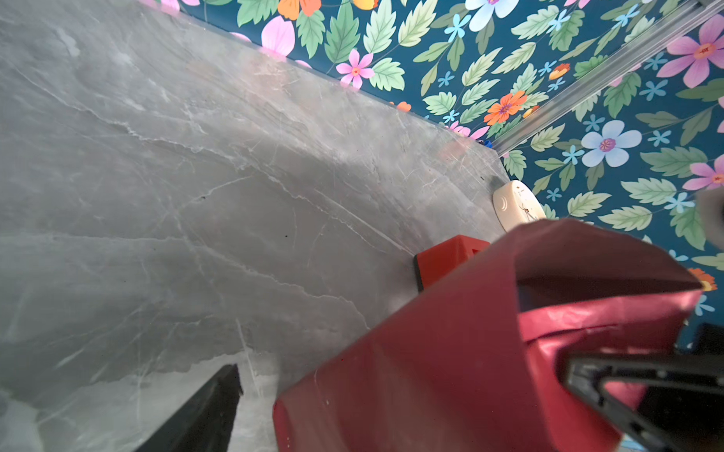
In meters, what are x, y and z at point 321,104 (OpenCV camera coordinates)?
(-0.054, -0.146, 0.335)

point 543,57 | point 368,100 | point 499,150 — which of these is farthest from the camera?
point 499,150

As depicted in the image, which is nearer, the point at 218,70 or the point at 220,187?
the point at 220,187

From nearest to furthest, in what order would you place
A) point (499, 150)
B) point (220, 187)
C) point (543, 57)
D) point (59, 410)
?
point (59, 410), point (220, 187), point (543, 57), point (499, 150)

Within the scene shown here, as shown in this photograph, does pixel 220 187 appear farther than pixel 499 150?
No

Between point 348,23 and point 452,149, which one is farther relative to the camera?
point 452,149

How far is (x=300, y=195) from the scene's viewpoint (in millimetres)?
257

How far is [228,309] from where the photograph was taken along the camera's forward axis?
0.589 feet

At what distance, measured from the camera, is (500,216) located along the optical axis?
0.514 m

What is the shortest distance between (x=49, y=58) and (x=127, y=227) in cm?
13.2

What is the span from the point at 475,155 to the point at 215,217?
53.9 cm

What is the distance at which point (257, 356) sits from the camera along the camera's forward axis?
178mm

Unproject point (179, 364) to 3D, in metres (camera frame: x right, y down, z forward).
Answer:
(-0.111, 0.079, 0.151)

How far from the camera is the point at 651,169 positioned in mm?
525

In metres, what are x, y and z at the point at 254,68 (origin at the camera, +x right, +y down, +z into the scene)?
(-0.122, -0.166, 0.290)

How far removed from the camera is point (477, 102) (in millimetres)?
558

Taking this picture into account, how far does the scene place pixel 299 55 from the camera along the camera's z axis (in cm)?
36.5

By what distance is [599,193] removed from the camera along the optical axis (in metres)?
0.579

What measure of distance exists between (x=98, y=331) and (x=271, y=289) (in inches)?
3.95

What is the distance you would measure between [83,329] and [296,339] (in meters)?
0.124

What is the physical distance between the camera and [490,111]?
598mm

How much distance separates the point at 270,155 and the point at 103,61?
0.139 metres

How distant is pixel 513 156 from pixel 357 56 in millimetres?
515
